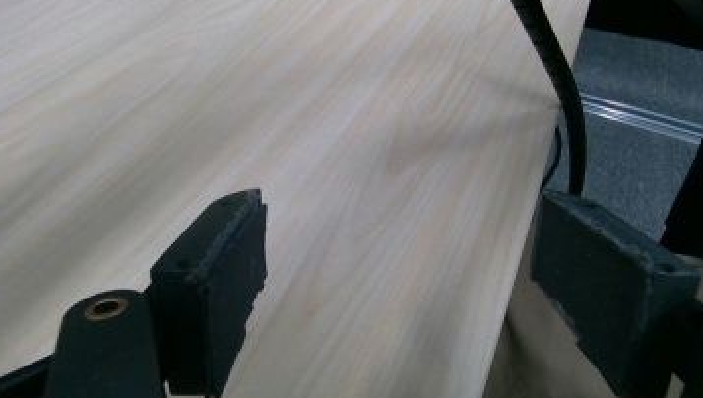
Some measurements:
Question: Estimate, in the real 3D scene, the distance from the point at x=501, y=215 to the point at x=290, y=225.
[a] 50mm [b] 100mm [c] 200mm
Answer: [b]

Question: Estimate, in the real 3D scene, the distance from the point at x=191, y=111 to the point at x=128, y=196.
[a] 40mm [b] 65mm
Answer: [b]

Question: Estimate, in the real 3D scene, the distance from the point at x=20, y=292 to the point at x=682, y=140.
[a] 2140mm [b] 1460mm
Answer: [b]

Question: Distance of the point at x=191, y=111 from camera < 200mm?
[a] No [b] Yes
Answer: [a]

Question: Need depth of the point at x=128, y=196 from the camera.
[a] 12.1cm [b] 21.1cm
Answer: [b]

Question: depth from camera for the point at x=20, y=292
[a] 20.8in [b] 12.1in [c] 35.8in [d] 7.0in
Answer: [d]

